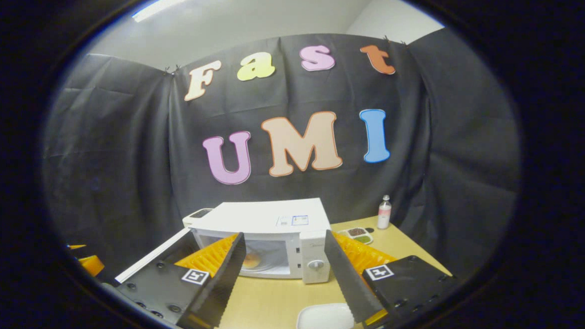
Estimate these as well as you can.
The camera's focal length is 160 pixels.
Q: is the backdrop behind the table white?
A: No, it's black.
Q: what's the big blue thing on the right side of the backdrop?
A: It's a blue letter I.
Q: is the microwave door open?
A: Yes, the microwave door is open.
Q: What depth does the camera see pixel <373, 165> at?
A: 31.1 in
